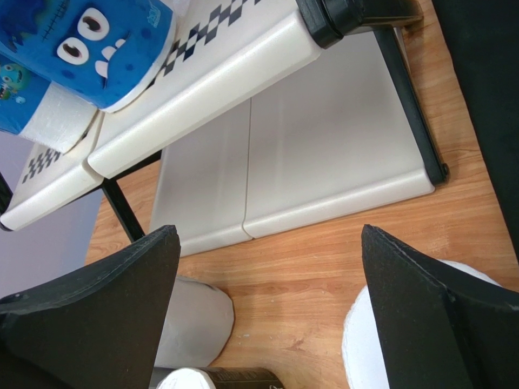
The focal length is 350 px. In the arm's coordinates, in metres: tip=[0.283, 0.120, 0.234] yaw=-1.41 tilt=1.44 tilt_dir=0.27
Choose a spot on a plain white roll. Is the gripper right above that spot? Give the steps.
Plain white roll: pixel (361, 351)
Going straight down, the gripper lands at: (431, 311)
Gap right in the picture: about -0.022 m
Gap up in the picture: about -0.037 m
Picture right, in the arm's axes = (cos(yaw), sin(yaw)) = (cos(-1.41), sin(-1.41)) = (0.160, -0.987)
Picture up, in the arm's axes = (-sin(yaw), cos(yaw)) = (0.987, 0.160)
Move = gap right * picture right + gap up * picture up = -0.022 * (0.160, -0.987) + (-0.037) * (0.987, 0.160) = (-0.040, 0.016) m
New position = tip + move = (0.283, 0.120) + (-0.040, 0.016) = (0.243, 0.136) m
Distance to move = sqrt((-0.040)^2 + 0.016^2) = 0.043 m
Lined up (within 0.02 m)? 0.043 >= 0.02, so no
